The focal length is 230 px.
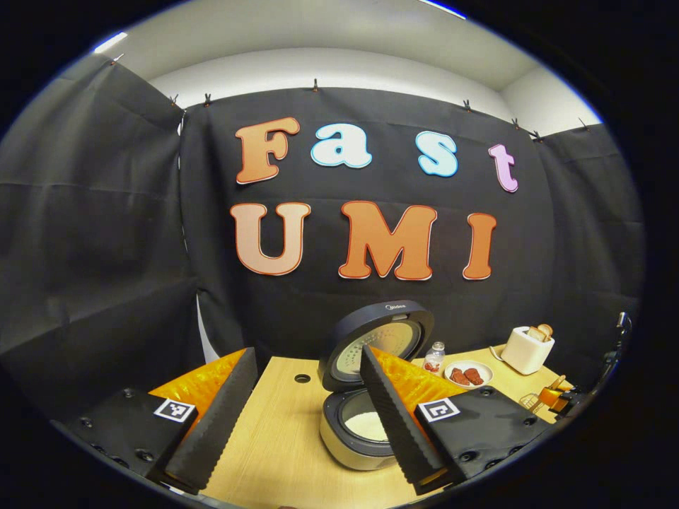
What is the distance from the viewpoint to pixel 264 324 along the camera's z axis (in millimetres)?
901

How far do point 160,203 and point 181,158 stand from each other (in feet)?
0.99

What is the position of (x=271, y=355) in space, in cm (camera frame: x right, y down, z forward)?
(-31.2, 55.8, 94.9)

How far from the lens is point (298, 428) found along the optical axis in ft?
1.39

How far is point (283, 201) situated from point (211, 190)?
34.7 cm

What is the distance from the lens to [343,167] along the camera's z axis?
797 mm

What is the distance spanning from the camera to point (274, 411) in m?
0.49

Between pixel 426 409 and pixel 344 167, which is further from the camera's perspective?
pixel 344 167

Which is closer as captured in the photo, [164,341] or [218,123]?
[164,341]

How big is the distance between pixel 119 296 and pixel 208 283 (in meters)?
0.47

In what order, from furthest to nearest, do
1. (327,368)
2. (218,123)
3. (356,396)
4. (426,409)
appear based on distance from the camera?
1. (218,123)
2. (356,396)
3. (327,368)
4. (426,409)

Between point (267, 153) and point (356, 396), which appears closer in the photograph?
point (356, 396)

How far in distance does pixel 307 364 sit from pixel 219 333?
0.46 m

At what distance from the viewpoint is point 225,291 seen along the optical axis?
907mm

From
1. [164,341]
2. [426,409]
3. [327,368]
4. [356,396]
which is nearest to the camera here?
[426,409]

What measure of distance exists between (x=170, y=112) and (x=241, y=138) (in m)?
0.43

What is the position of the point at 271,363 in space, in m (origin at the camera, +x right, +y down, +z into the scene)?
(-0.253, 0.494, 0.774)

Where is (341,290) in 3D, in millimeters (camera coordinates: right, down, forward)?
(11, 156, 843)

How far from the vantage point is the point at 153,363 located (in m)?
0.48

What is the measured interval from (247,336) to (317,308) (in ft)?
1.41

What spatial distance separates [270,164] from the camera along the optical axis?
790 millimetres

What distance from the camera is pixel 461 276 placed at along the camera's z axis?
0.84 metres

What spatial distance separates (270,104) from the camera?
76.0 centimetres
